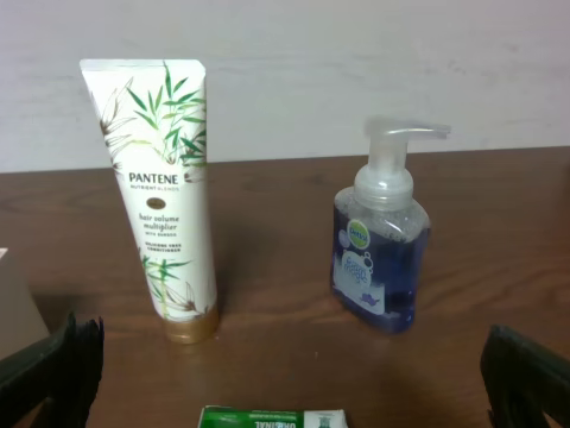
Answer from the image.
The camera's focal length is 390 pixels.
How far from the tips of my gripper is the Pantene tube seen at (147, 93)?
A) 0.09 meters
B) 0.19 meters
B) 0.19 meters
how far is the bottle seen at (380, 218) off the gripper centerline, left or right?
A) right: 0.06 meters
B) left: 0.06 meters
A) right: 0.06 meters
What distance separates the bottle seen at (380, 218) from the camera?
A) 0.15 meters
B) 0.98 meters
C) 0.52 meters
D) 0.28 meters
D) 0.28 meters
